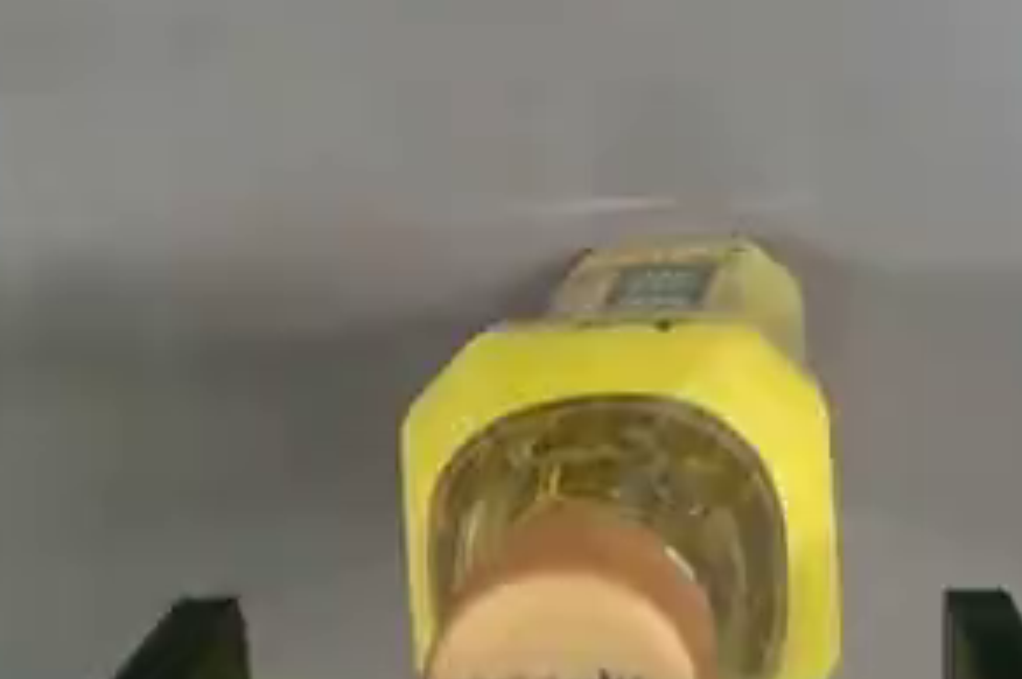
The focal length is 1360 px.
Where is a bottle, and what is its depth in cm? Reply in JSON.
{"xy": [617, 460], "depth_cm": 16.3}
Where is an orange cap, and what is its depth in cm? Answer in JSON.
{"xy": [572, 663], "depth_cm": 13.2}
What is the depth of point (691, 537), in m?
0.155
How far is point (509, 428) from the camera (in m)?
0.174
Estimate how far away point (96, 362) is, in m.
0.350
